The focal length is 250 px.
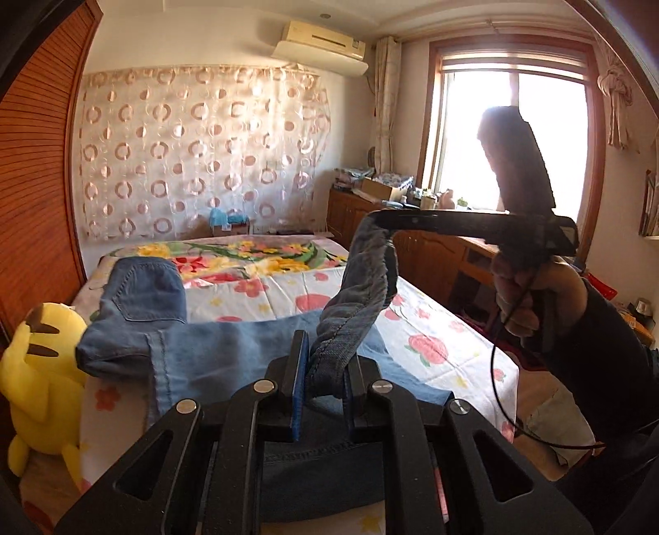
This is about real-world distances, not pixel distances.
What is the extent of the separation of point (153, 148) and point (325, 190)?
159.0cm

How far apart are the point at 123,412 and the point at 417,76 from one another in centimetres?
261.0

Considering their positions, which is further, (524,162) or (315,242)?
(315,242)

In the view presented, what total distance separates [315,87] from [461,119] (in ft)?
4.18

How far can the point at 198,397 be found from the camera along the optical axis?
22.3 centimetres

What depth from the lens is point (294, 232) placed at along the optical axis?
2.29 metres

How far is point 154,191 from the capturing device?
1.58m

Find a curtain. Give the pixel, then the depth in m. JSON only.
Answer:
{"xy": [197, 156], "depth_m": 1.660}

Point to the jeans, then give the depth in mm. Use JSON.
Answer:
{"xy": [246, 353], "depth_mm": 283}

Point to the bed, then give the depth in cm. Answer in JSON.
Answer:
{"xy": [433, 329], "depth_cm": 43.9}

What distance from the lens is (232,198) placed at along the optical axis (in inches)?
77.39

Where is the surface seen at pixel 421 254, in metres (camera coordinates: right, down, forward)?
(0.654, -0.150, 1.608)

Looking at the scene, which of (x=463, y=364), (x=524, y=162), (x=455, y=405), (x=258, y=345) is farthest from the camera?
(x=463, y=364)

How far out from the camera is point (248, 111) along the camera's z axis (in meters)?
1.68

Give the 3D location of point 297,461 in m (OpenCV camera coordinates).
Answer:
(-0.024, 0.168, 0.187)

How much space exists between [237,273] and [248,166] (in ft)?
4.09

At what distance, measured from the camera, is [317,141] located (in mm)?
2060

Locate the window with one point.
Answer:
(559,130)

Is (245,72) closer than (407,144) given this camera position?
Yes

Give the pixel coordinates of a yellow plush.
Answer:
(37,382)

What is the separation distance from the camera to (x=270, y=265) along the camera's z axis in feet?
3.94

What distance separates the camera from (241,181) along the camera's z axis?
1.94m
